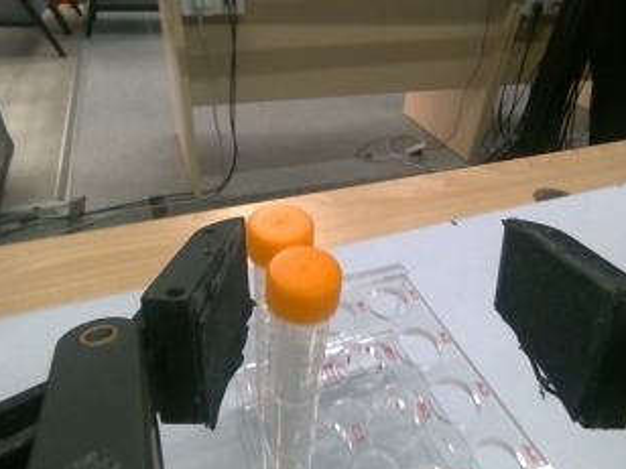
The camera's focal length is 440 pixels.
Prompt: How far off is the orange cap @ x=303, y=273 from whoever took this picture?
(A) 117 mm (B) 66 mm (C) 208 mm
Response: (A) 117 mm

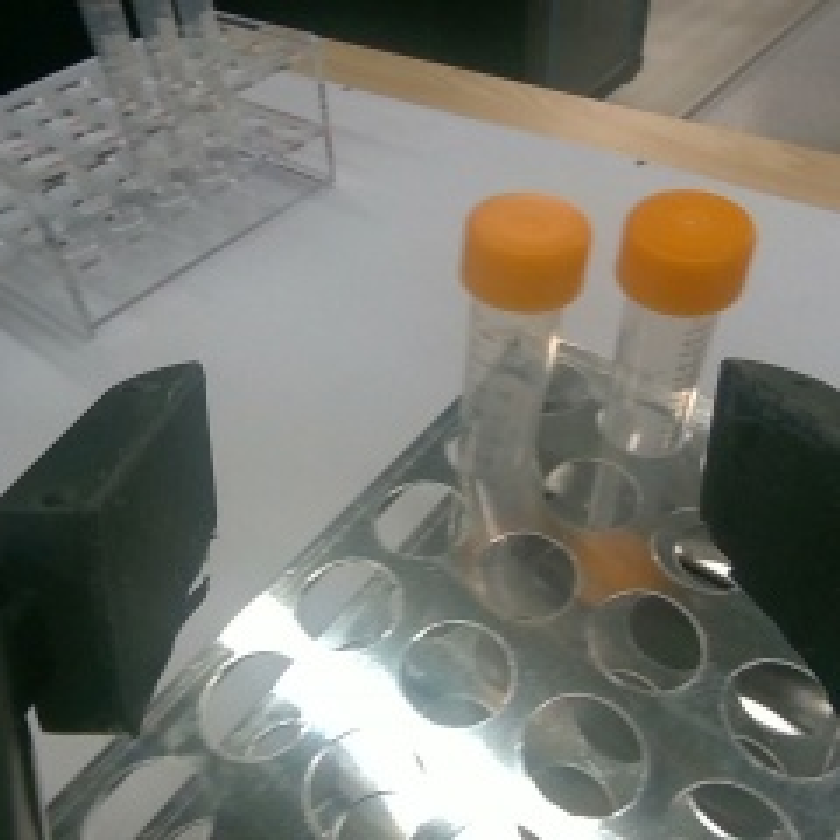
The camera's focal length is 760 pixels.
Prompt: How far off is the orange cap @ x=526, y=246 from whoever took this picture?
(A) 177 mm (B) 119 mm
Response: (B) 119 mm

